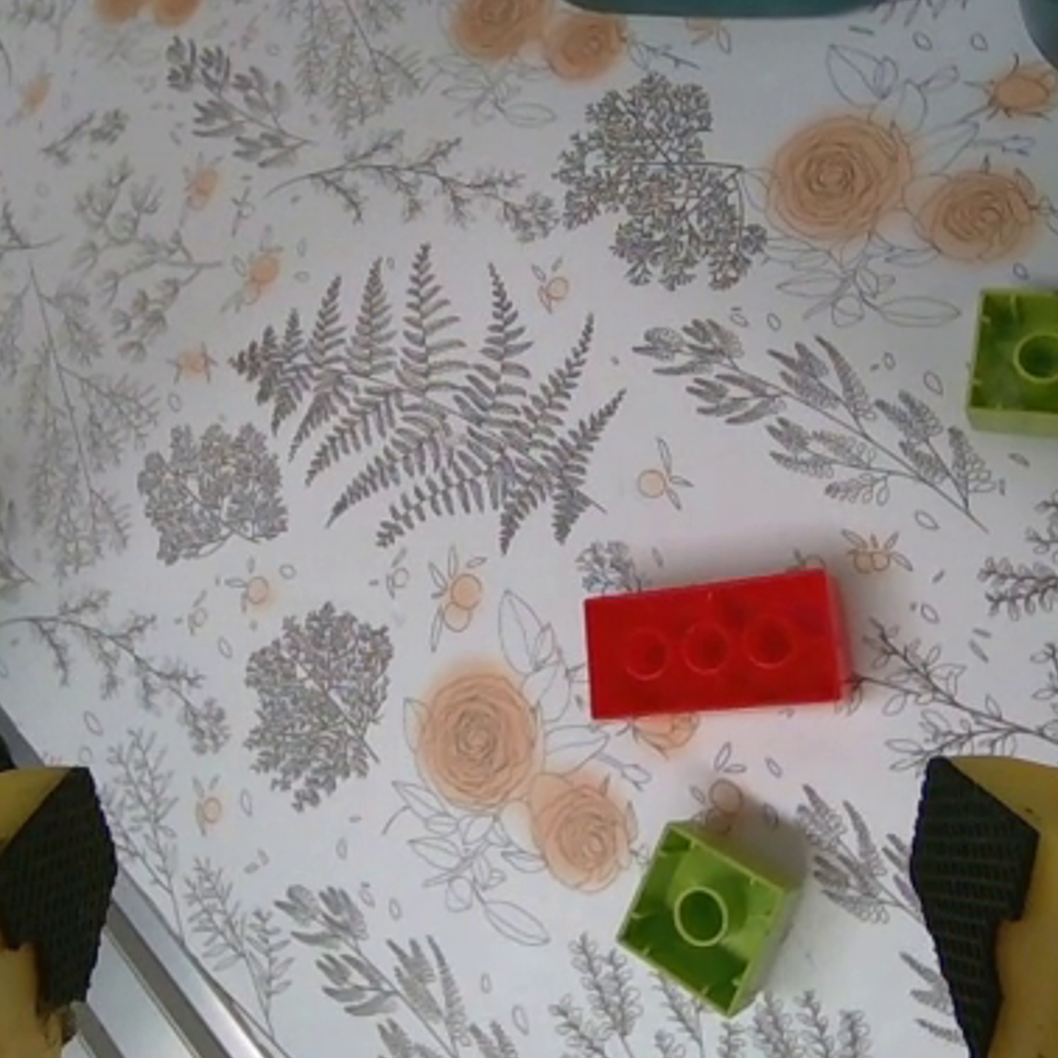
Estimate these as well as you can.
Input: Would a 6 cm slot accommodate the green lego located at (x=706, y=916) widthwise? Return a boolean.
Output: true
Input: Length of the long red lego located at (x=745, y=642)?
Output: 6.5 cm
Input: How wide must the gripper open to fit around the long red lego located at (x=745, y=642)?
Output: 3.0 cm
